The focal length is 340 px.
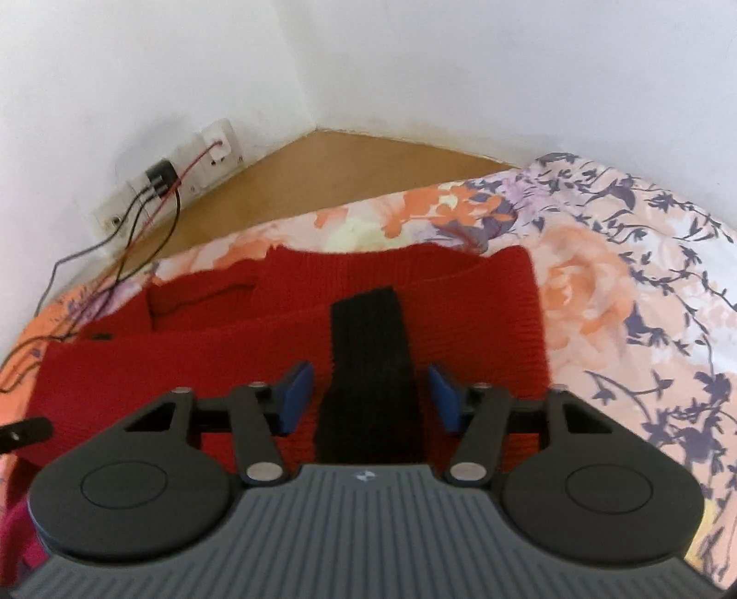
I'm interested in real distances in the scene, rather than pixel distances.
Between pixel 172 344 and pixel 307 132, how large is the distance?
0.479 metres

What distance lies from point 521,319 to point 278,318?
14.5 cm

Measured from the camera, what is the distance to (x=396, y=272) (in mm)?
233

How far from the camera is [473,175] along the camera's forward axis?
0.343 metres

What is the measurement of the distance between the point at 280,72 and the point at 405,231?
412mm

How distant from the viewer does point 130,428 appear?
0.064m

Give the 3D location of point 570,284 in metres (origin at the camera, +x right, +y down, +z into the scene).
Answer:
(0.130, -0.002, 0.195)

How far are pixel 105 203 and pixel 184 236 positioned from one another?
163 millimetres

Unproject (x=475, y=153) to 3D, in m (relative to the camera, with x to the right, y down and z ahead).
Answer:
(0.126, -0.159, 0.371)

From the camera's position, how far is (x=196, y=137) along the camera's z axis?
41.9cm

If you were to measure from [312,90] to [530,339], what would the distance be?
0.535 m

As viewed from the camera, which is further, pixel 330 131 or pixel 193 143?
pixel 330 131

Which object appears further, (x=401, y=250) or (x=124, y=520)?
(x=401, y=250)

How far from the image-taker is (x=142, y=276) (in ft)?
1.109

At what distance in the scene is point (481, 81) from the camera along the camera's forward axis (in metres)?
0.295

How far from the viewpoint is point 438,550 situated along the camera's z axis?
0.038m

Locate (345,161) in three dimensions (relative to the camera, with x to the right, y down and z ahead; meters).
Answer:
(-0.032, -0.169, 0.439)

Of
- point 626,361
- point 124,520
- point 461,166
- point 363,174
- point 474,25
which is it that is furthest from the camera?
point 363,174

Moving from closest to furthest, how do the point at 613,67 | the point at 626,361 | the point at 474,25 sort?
the point at 626,361 < the point at 613,67 < the point at 474,25

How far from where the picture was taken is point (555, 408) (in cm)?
7.7

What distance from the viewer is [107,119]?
0.341 meters

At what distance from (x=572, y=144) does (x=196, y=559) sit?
1.190 ft

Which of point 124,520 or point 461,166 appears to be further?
point 461,166
